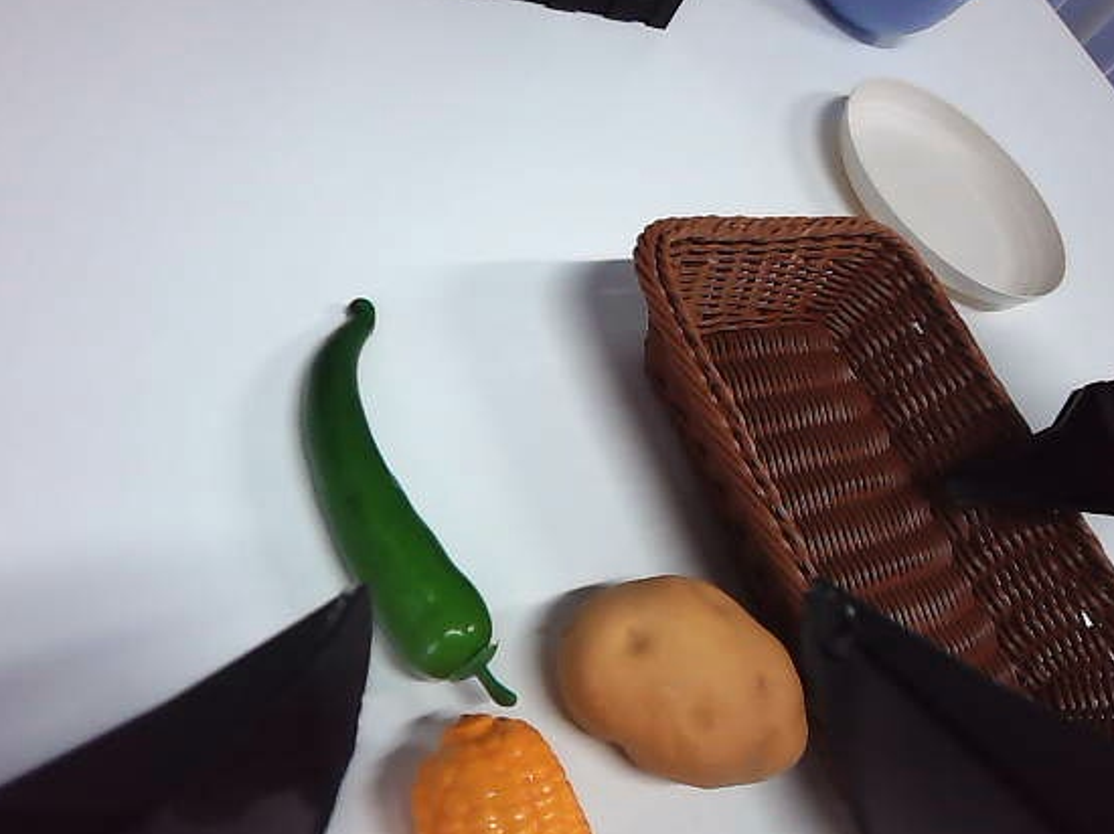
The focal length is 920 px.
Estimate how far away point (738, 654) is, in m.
0.314
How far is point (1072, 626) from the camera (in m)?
0.416
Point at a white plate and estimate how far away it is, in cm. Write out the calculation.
Location: (948, 185)
Edges: (848, 96), (1049, 292)
Size in the image = √((1049 − 848)² + (292 − 96)²) = 281 px
True size ≈ 19.2 cm
Depth = focal length × true size / size in the image = 920 × 19.2 / 281 = 62.9 cm
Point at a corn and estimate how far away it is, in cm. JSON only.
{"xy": [513, 832], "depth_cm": 26.4}
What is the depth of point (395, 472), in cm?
36.2
